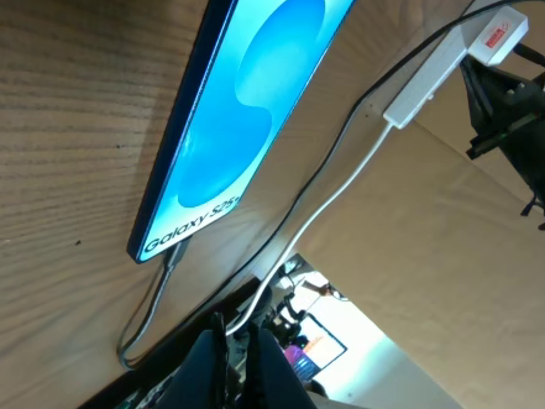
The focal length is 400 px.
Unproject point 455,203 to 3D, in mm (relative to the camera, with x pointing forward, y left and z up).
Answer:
(873, -380, 2)

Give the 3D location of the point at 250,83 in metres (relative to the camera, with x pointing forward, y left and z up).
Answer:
(0.139, 0.008, 0.042)

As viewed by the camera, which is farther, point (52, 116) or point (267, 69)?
point (267, 69)

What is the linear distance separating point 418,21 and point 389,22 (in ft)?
0.240

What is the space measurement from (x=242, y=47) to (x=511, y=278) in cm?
89.9

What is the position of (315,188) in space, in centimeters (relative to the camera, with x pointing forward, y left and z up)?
(48.9, -5.1, 1.9)

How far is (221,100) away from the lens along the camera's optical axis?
0.437 ft

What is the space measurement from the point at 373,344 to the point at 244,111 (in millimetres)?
3453

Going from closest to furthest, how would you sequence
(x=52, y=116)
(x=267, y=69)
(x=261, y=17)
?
(x=52, y=116)
(x=261, y=17)
(x=267, y=69)

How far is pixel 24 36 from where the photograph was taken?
71 millimetres

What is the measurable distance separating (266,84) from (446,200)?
2.684 feet

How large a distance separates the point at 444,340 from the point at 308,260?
1.143 ft

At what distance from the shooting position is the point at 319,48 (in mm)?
163

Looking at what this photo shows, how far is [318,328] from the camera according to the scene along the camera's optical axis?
10.274 ft

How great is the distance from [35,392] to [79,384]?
7.1 centimetres

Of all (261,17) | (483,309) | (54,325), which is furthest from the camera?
(483,309)

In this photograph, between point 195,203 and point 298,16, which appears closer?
point 298,16

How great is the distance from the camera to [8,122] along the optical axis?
0.081 metres

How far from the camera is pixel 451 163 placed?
0.865 metres

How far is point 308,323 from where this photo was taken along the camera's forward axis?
3.110m

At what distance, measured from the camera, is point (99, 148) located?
0.112 metres

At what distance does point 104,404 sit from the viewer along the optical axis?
14.34 inches
